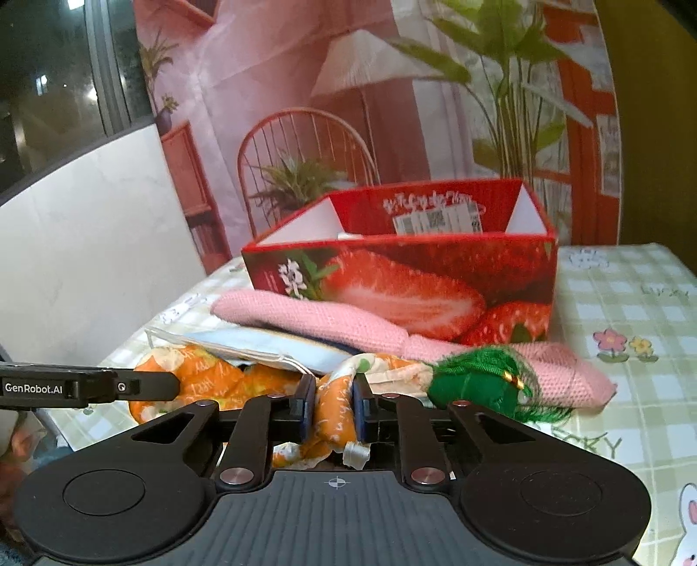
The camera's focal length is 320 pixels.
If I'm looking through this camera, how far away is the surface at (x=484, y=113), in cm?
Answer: 45.9 centimeters
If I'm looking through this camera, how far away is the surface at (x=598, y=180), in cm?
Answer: 40.1 centimeters
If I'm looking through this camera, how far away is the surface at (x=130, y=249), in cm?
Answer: 104.6 centimeters
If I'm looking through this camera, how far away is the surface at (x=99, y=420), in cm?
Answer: 32.9 centimeters
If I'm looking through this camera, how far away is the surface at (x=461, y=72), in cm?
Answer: 43.5 centimeters
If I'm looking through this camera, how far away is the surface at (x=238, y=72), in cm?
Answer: 63.7 centimeters
